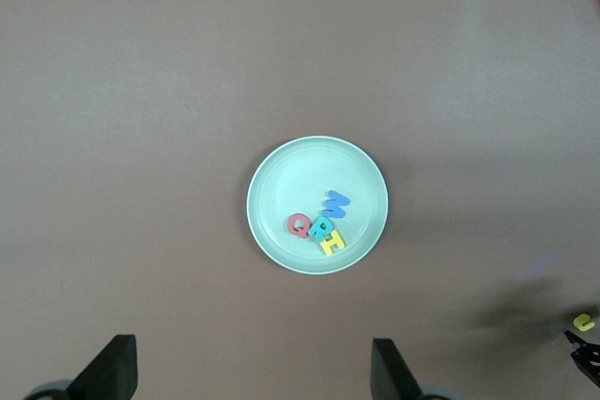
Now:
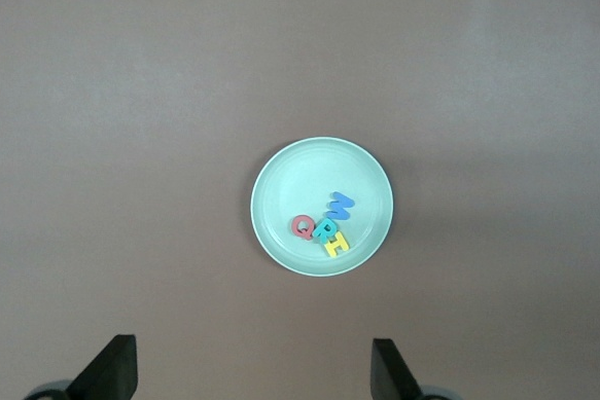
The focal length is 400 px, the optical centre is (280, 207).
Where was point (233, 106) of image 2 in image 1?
[228, 106]
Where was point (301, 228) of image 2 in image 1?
[297, 227]
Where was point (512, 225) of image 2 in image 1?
[506, 222]
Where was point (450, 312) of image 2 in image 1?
[446, 309]
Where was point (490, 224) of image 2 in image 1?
[484, 222]
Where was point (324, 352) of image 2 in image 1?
[321, 350]
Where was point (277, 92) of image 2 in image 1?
[272, 91]
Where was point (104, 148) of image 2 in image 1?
[101, 148]
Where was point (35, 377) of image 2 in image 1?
[33, 377]
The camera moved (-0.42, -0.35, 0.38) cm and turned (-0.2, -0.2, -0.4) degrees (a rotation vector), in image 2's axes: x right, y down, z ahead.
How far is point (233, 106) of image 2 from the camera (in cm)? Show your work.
In image 1: (228, 106)
Lens distortion: small
Without the rotation = (228, 106) rotated by (0.2, 0.2, 0.4) degrees = (230, 104)
Shift in x = 230 − 233 = -3 px, too small to triangulate
Depth ≈ 55.4 cm
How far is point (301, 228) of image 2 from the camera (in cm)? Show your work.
In image 1: (297, 227)
Lens distortion: small
Without the rotation = (297, 227) rotated by (0.2, 0.2, 0.4) degrees = (298, 226)
Shift in x = 298 − 301 = -3 px, too small to triangulate
Depth ≈ 58.1 cm
